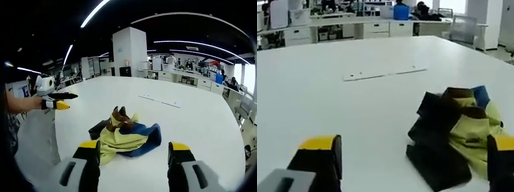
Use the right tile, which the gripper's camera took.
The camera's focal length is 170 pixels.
- foreground pick, the thin flat white strip at (384,72) vs the white table at (269,94): white table
- foreground pick, the crumpled garment at (454,132) vs pixel (312,91): crumpled garment at (454,132)
- foreground pick, pixel (282,108) vs pixel (488,27): pixel (282,108)
- foreground pick, pixel (385,46) vs pixel (473,19): pixel (385,46)
